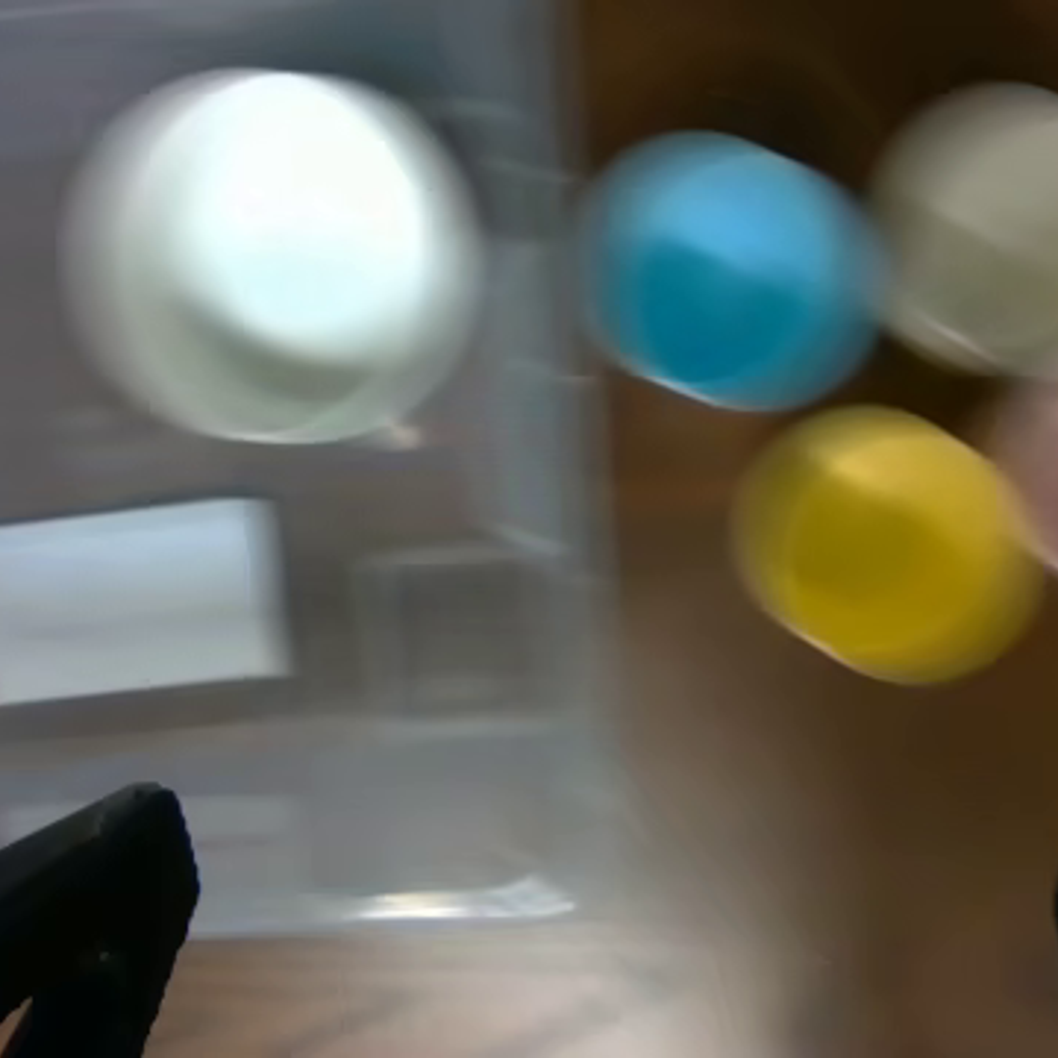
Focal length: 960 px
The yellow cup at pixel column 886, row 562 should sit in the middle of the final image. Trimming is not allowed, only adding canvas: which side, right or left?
right
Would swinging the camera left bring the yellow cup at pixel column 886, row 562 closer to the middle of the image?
no
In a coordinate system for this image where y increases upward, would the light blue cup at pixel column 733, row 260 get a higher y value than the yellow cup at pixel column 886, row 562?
yes
